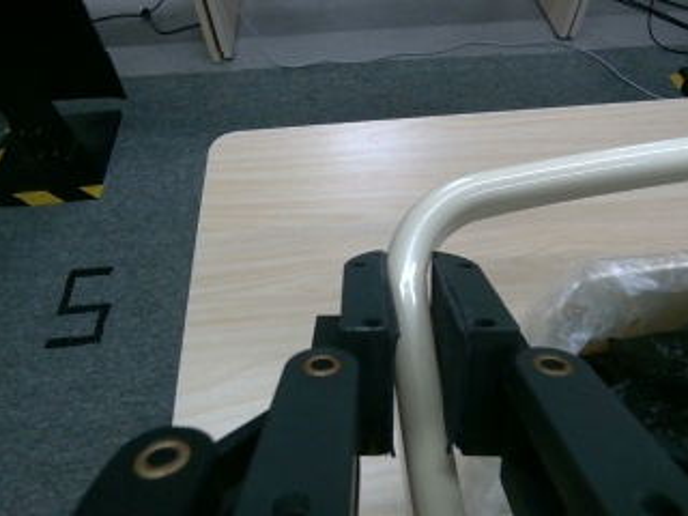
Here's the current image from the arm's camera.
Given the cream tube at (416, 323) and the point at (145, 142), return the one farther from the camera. The point at (145, 142) is farther.
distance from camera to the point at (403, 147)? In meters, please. The camera is 0.414 meters from the point at (403, 147).
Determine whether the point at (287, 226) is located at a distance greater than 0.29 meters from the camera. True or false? true
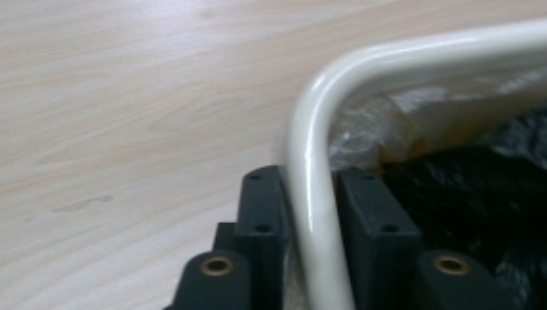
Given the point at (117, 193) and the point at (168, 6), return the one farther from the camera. The point at (168, 6) is farther.
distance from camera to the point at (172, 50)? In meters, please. The camera is 0.297 meters from the point at (172, 50).
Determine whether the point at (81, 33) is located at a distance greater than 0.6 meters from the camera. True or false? false
